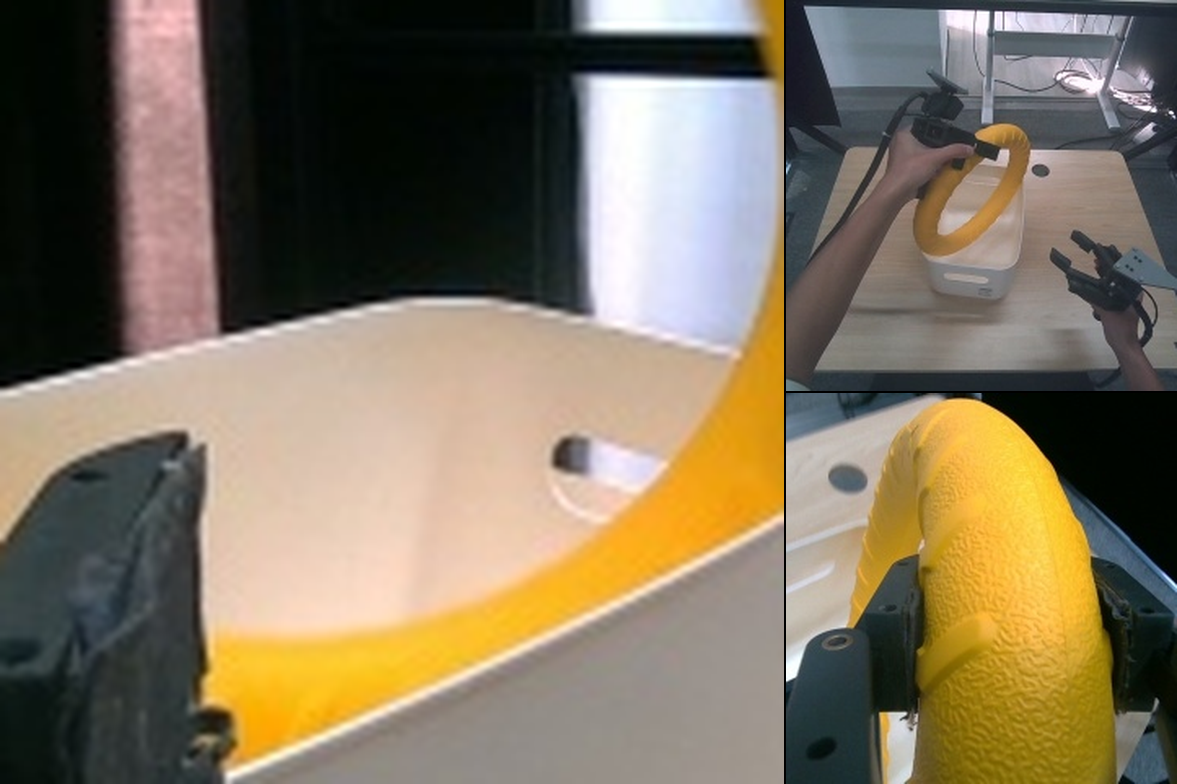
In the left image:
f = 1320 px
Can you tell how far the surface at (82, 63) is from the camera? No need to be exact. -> 5 feet.
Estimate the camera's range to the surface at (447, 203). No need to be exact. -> 5 feet.
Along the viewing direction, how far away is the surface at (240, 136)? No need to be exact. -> 5 feet.
